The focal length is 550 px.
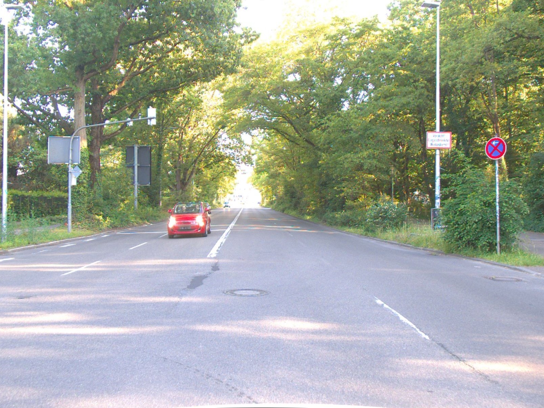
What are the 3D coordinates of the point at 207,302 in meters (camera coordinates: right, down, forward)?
(-0.94, 1.39, 8.08)

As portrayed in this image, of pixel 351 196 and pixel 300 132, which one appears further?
pixel 300 132

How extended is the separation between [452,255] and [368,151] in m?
13.3

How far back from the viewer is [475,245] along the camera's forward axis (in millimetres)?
17127

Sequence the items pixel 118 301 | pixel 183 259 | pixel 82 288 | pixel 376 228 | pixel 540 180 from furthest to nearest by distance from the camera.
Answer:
1. pixel 540 180
2. pixel 376 228
3. pixel 183 259
4. pixel 82 288
5. pixel 118 301

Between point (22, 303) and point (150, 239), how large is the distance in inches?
614

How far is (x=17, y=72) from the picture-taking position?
22.8 m

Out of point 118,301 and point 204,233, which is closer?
point 118,301

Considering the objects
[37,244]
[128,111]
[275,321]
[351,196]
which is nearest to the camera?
[275,321]

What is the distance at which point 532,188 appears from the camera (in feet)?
90.5

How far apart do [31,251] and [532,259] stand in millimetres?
15948

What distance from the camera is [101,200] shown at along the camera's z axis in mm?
31440

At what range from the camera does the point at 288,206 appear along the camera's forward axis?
76307 mm

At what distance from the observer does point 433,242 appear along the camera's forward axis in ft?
63.5

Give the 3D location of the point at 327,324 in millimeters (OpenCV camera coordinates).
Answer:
(683, 1419, 6792)

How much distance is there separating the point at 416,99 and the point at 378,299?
83.5 ft

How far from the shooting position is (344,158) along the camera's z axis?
36120 millimetres

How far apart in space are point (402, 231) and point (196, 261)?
12.8m

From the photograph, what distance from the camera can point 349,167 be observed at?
109ft

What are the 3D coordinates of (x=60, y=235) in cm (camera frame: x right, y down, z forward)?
(-947, 136, 2441)

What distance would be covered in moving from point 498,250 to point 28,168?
144ft

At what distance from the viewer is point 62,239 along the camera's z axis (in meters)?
23.4

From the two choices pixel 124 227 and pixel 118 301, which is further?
pixel 124 227
